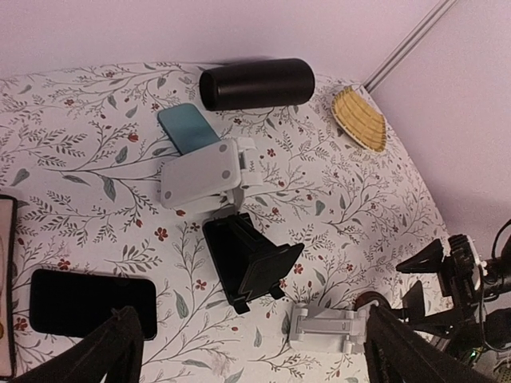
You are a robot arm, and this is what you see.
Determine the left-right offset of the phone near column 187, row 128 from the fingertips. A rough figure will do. 10 centimetres left
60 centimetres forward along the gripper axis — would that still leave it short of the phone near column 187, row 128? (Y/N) N
